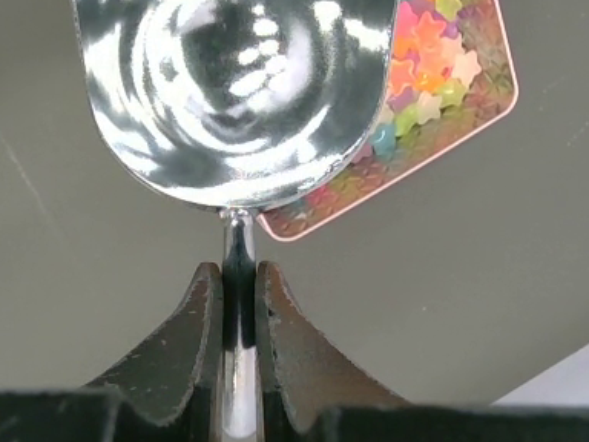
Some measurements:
Which has the larger depth value, pixel (x=201, y=312) or pixel (x=427, y=204)?
Farther: pixel (x=427, y=204)

Camera-to-pixel (x=585, y=235) range? Roughly is fine.
About 50 centimetres.

From where the camera is, is pixel (x=511, y=9) the more distant one compared to pixel (x=355, y=135)? (Y/N)
Y

How long would a straight line from pixel (x=427, y=204) to pixel (x=355, y=135) be? Roughly is fine.
Approximately 31 centimetres.

depth of pixel (x=359, y=263)
Roughly is fine.
About 42 centimetres.

How far does pixel (x=517, y=201) lie from the point of view of this shot? Roughly is fine.
I'd say 46 centimetres.

